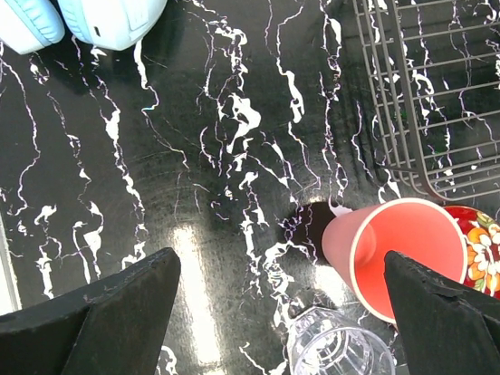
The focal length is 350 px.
State the lateral offset of the cup at <414, 227> with respect to the gripper tips. I need it in millimeters. Positive means left. -> -104
how far forward must the claw go to be level with the cup at <414, 227>
I need it in millimeters. -> 94
